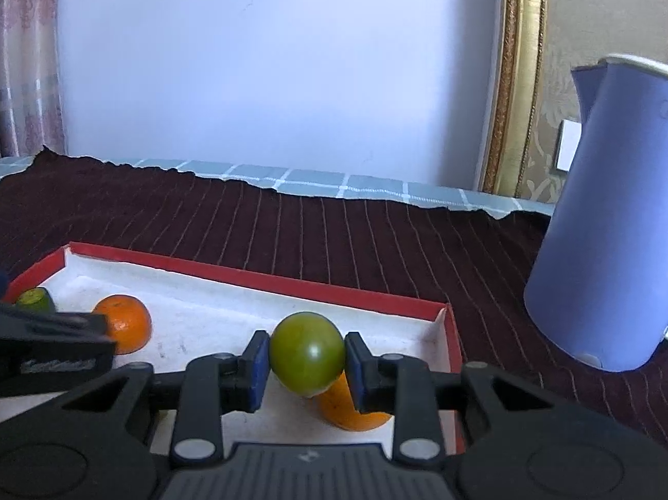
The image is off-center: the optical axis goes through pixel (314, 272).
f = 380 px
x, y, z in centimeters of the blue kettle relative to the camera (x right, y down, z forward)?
(21.8, 2.0, 20.8)
